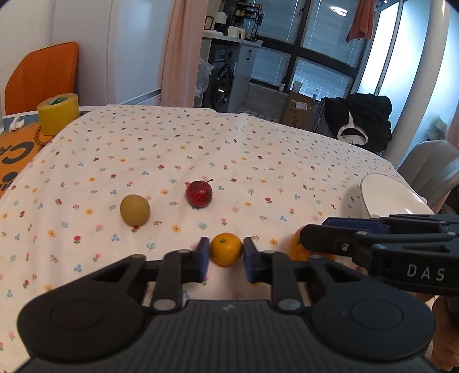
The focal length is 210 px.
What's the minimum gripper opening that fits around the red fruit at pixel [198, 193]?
1.0 inches
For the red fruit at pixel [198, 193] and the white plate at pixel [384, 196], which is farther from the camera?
The white plate
